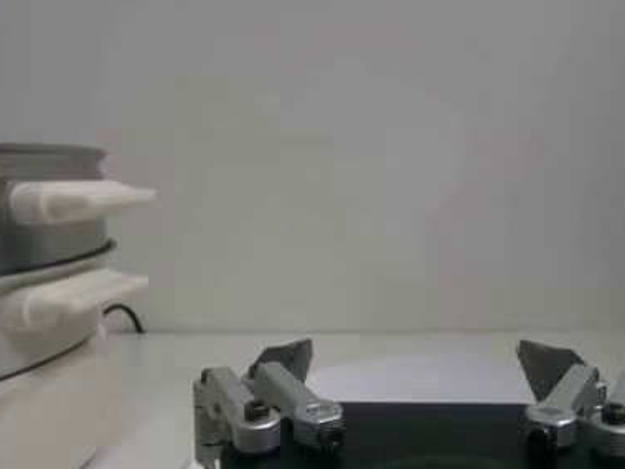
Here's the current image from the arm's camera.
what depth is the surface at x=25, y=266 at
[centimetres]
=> 35.0 centimeters
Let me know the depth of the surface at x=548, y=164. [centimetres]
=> 62.3 centimeters
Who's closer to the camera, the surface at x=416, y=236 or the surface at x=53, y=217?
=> the surface at x=53, y=217
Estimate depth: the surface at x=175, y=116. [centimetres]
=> 68.7 centimeters
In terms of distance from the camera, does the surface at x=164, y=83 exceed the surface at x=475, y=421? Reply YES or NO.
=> YES
